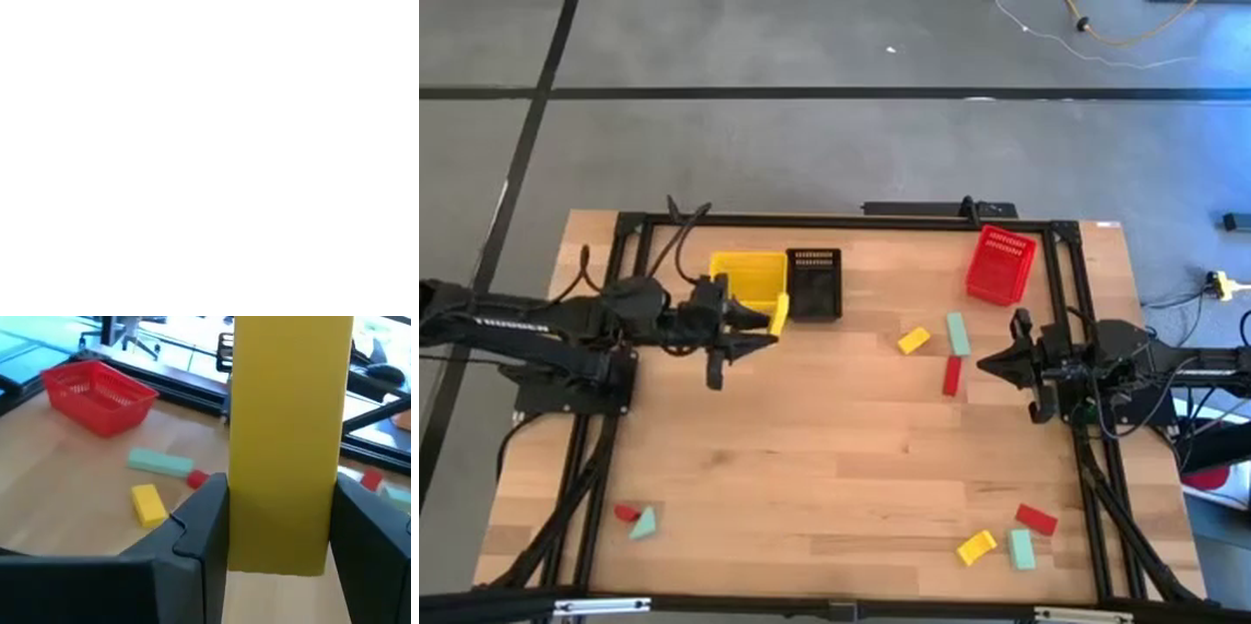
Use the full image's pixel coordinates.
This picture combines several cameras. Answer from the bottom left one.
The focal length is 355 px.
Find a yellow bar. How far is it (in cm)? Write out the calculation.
Location: (291, 395)
Edges: (232, 399), (343, 407)
Size in pixels = √((343 - 232)² + (407 - 399)²) = 111 px
Physical size ≈ 2.8 cm
Distance from the camera = focal length × physical size / size in pixels = 355 × 2.8 / 111 = 9.0 cm
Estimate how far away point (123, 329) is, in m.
2.75
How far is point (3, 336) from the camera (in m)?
2.79
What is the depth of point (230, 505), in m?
0.10
